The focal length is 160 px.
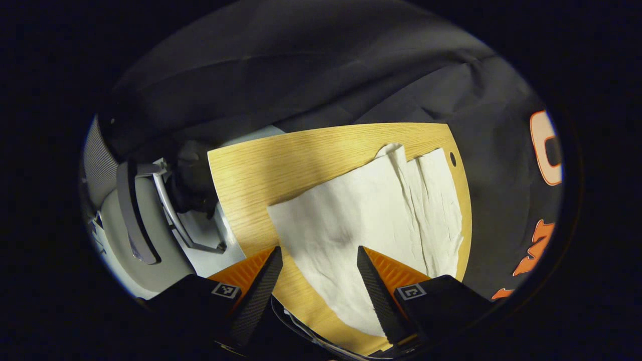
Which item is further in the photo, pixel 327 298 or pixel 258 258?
pixel 327 298

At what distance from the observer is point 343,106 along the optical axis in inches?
23.69

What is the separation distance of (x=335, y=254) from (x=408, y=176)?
0.667ft

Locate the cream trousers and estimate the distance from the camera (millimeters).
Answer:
[371,215], 216 millimeters

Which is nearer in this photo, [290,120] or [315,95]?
[315,95]

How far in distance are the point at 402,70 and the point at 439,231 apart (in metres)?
0.564

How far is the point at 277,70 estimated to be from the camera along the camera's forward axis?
0.355 meters

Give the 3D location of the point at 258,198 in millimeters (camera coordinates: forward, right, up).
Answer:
(154, -63, -18)

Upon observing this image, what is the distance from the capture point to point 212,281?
2.52 inches

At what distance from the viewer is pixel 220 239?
659mm

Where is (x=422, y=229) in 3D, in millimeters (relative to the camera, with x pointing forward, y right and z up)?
(271, 210, -110)

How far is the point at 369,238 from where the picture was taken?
0.210 m

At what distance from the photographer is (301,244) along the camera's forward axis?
16.7cm

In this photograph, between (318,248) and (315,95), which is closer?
(318,248)

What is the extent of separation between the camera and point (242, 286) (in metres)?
0.072

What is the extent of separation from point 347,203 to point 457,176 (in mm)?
524

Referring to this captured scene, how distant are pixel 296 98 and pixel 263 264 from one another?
0.606 metres

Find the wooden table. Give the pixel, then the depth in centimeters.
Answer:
[261, 165], 15.8 centimeters

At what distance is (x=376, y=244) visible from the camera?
21.5cm
